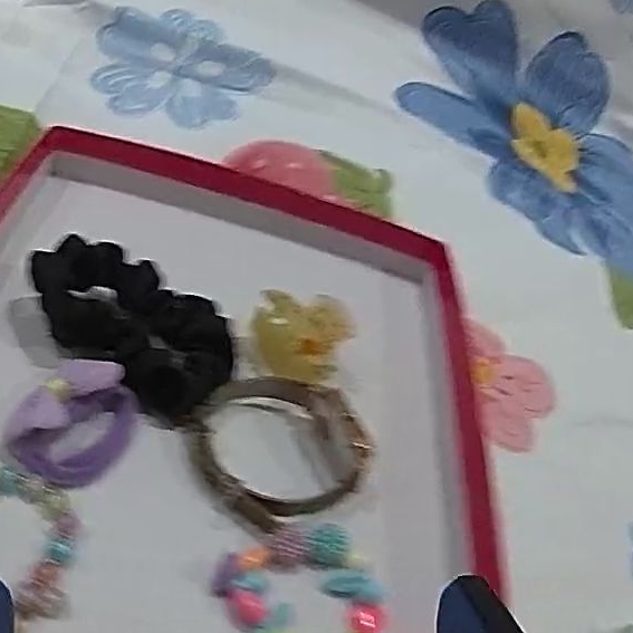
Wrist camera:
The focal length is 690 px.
| approx. length of the black scrunchie at pixel (173, 342) | 0.085m |
| camera range to the black scrunchie at pixel (173, 342) | 0.268m |
